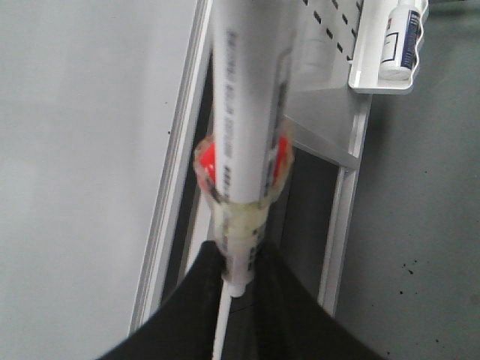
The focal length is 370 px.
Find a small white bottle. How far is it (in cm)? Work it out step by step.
Location: (399, 56)
Edges: (385, 37), (415, 42)
Apparent size = sqrt((415 - 385)**2 + (42 - 37)**2) = 30 px
Actual size ~ 3.9 cm
Depth = focal length * actual size / apparent size = 370 * 3.9 / 30 = 48.1 cm
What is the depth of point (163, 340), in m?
0.065
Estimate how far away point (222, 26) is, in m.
0.066
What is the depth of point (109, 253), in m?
0.214
